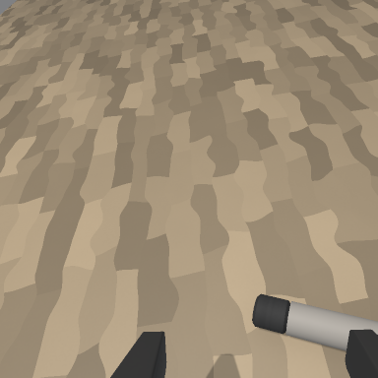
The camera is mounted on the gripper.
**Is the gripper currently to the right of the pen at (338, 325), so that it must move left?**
no

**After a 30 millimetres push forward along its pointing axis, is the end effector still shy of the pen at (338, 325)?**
no

